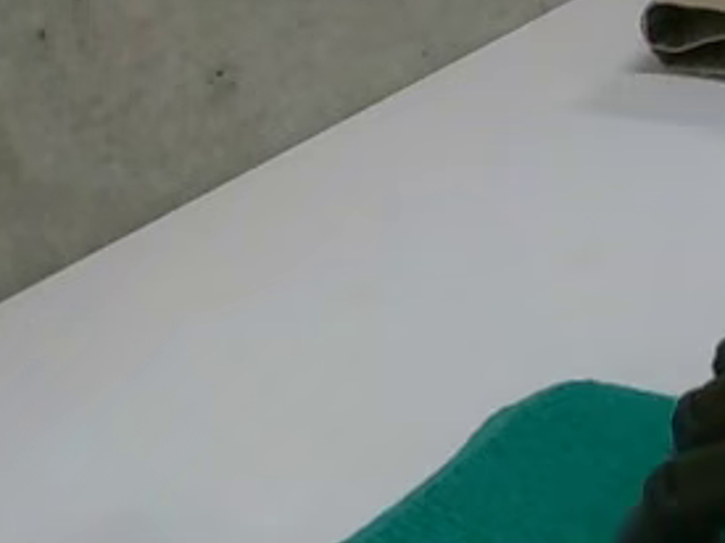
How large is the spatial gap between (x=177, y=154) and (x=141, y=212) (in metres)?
0.05

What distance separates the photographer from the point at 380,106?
0.83 m

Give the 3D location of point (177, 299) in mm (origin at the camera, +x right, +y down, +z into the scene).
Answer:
(-107, 15, 612)

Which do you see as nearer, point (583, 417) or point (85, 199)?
point (583, 417)

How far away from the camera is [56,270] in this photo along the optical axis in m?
0.72

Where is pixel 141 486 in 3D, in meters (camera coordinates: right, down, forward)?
(-0.093, 0.089, 0.452)

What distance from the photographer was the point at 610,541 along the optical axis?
0.31 m

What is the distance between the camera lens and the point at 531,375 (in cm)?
43.7

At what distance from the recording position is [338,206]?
664 millimetres

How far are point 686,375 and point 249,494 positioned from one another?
0.18 m

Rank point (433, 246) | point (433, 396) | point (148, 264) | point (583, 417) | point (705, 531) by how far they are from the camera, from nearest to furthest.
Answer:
point (705, 531)
point (583, 417)
point (433, 396)
point (433, 246)
point (148, 264)

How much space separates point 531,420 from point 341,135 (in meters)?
0.46

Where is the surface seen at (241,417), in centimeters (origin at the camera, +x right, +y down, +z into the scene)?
(-5.4, 6.4, 47.6)

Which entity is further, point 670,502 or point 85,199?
point 85,199

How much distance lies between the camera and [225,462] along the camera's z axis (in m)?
0.45

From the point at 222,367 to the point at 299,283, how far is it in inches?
3.14

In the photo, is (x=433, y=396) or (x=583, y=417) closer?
(x=583, y=417)

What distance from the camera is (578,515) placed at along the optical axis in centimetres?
32.4

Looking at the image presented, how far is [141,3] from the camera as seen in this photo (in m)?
0.71

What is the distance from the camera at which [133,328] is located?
0.59 meters

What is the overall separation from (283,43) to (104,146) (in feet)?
0.53

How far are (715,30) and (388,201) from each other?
9.29 inches

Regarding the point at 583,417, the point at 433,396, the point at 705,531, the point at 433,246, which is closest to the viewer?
the point at 705,531
